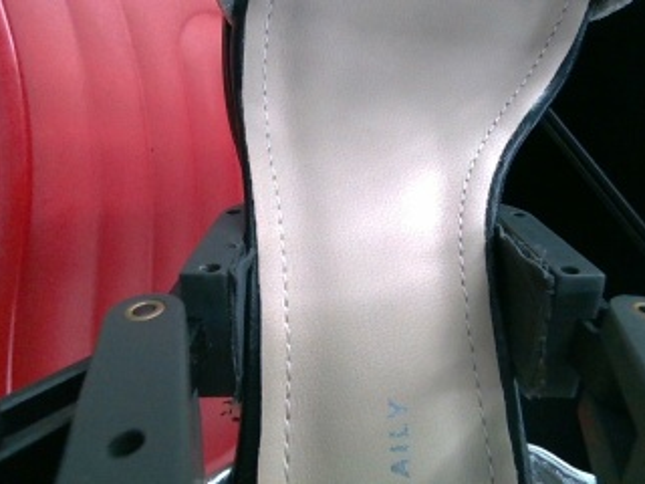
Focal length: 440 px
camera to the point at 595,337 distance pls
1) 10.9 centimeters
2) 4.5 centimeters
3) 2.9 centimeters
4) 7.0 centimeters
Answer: 4
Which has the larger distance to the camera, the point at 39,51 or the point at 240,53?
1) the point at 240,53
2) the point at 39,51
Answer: 2
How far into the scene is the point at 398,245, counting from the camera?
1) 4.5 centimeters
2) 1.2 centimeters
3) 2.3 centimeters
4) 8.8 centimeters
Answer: 4
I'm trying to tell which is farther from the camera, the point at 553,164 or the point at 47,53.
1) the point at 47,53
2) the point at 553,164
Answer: 2
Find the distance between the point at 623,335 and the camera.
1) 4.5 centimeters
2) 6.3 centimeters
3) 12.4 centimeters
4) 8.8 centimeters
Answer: 2
